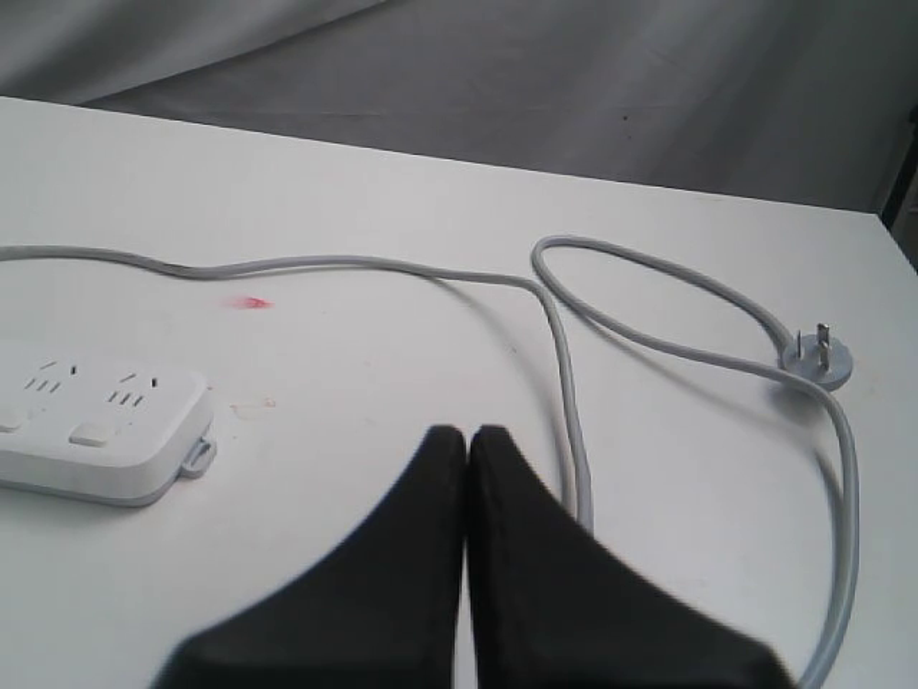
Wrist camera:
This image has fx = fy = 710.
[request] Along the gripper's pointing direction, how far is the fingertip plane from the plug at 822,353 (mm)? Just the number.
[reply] 283
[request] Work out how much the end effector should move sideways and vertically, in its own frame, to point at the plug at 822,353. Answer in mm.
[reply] right: 218 and down: 95
